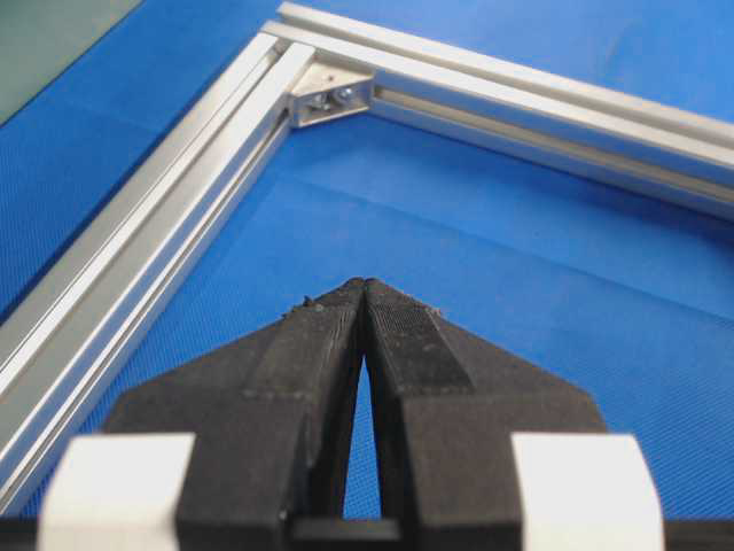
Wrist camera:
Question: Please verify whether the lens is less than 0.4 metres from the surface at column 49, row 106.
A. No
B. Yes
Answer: B. Yes

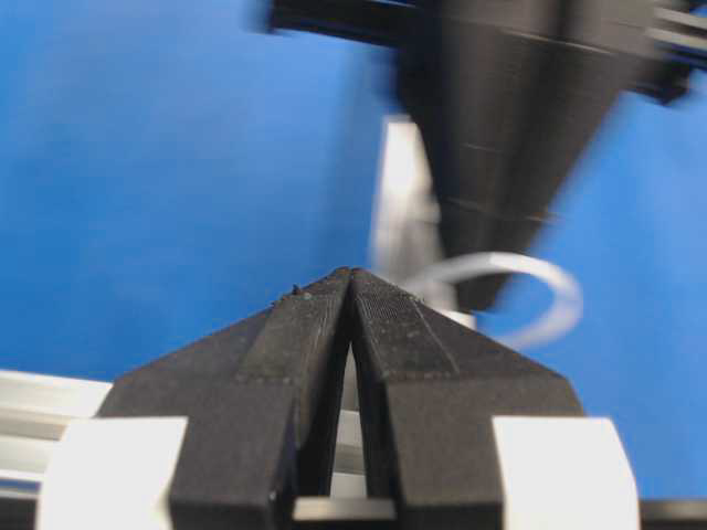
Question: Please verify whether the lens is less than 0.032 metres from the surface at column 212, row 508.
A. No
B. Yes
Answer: A. No

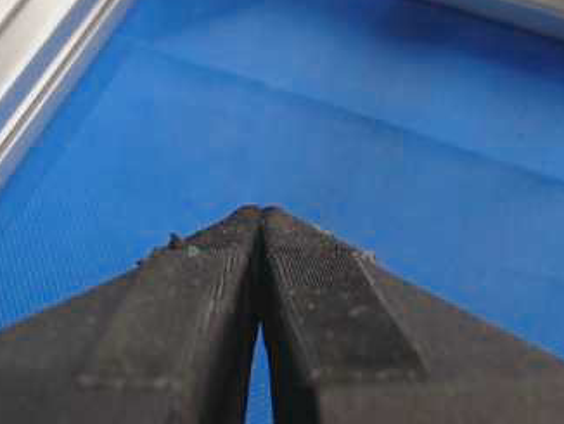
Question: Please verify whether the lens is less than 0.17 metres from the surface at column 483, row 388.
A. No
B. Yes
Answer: B. Yes

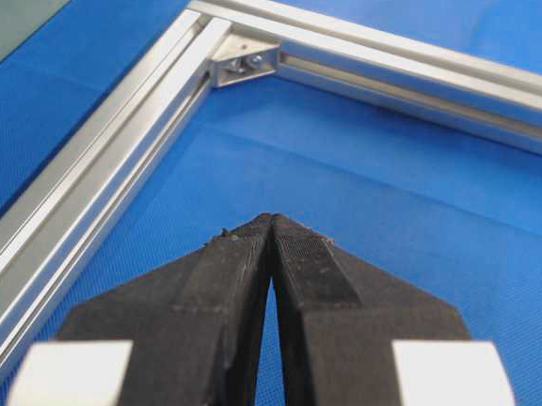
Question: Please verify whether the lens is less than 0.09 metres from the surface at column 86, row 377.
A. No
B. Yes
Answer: B. Yes

